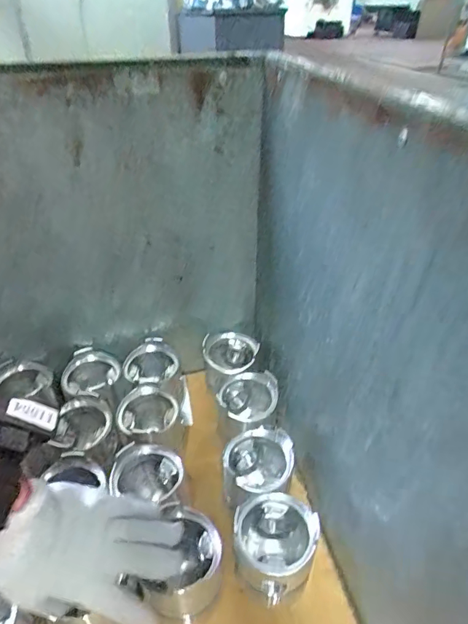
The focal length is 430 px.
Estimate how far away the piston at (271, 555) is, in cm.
45.5
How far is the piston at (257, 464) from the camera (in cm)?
52.0
